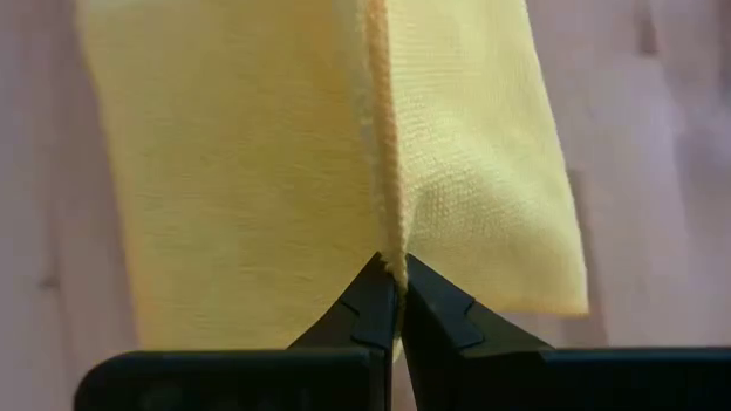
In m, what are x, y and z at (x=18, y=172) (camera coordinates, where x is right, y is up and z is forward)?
(-0.133, 0.013, 0.145)

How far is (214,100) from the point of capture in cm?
15.0

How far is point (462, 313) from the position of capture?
0.071 meters

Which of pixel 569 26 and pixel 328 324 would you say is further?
pixel 569 26

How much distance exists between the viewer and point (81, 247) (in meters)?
0.147

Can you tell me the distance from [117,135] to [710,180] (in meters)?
0.252

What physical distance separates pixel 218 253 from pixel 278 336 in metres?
0.040

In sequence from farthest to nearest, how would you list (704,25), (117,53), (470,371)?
(704,25), (117,53), (470,371)

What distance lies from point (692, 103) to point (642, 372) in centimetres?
18.8

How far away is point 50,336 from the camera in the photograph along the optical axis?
14.7 centimetres

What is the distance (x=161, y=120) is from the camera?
0.485 ft

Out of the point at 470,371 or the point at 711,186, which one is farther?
the point at 711,186

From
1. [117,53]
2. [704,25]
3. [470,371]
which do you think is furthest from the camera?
[704,25]

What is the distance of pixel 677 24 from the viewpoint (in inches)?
6.54

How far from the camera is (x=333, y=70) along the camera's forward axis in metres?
0.146

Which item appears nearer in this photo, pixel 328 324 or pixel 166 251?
pixel 328 324

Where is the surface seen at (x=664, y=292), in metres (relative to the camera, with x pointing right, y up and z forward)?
(0.133, -0.038, 0.166)

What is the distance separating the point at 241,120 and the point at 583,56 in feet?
0.484

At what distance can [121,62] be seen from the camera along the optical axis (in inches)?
5.75

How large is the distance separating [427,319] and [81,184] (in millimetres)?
144

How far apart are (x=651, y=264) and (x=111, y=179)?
0.228 meters

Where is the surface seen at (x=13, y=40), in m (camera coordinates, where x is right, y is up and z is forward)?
(-0.135, 0.063, 0.145)

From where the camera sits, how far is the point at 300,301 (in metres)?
0.148
